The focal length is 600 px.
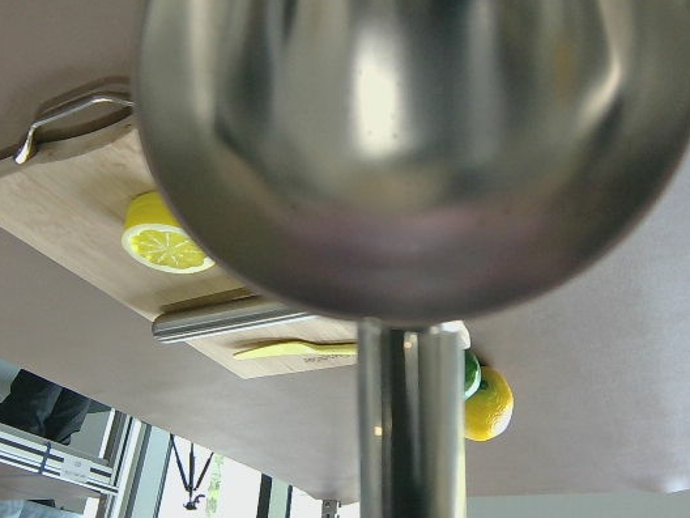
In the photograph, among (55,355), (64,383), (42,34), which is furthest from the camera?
(64,383)

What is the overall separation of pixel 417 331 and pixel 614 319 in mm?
430

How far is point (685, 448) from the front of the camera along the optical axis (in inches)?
30.93

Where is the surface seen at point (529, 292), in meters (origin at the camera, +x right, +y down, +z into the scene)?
(0.056, 0.010, 0.183)

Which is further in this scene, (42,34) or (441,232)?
(42,34)

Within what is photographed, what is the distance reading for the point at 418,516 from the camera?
4.20 inches

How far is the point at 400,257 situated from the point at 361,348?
2.9 cm

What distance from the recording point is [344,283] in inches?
6.03

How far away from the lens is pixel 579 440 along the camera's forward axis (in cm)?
77.9

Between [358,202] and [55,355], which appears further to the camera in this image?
[55,355]

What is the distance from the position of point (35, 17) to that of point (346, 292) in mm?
228

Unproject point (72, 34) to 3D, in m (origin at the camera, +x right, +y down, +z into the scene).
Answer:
(-0.131, -0.108, 0.287)

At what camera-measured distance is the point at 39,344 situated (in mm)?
613

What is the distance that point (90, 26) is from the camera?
0.283m

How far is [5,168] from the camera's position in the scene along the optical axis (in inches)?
14.04

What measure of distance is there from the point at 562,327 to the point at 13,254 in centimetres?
44.7

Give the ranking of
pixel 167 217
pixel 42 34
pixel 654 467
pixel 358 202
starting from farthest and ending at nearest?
pixel 654 467 → pixel 167 217 → pixel 42 34 → pixel 358 202

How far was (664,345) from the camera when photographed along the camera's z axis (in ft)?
1.754

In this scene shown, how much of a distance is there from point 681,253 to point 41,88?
0.412m

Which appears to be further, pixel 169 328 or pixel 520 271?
pixel 169 328

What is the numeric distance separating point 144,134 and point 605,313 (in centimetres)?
41.8

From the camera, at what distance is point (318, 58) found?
15.1 centimetres

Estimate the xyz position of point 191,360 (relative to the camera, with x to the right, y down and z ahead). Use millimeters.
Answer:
(-159, 105, 626)
